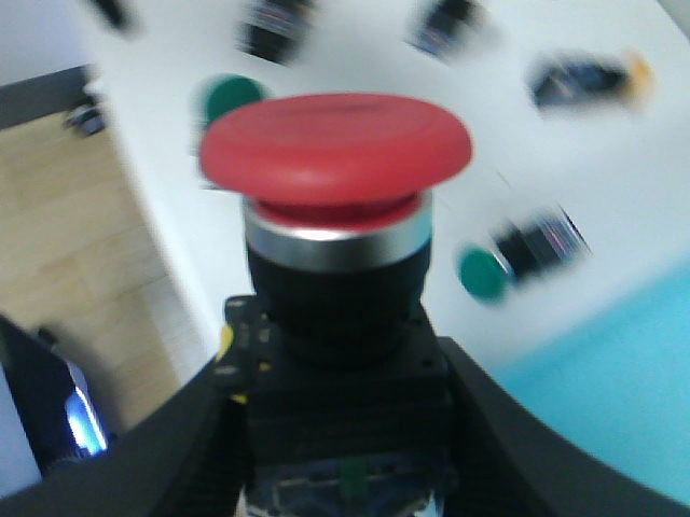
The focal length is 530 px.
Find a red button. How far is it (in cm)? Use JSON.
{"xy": [336, 150], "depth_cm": 6.9}
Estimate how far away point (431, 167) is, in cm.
7.1
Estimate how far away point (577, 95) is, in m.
0.401
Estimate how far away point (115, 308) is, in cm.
104.4
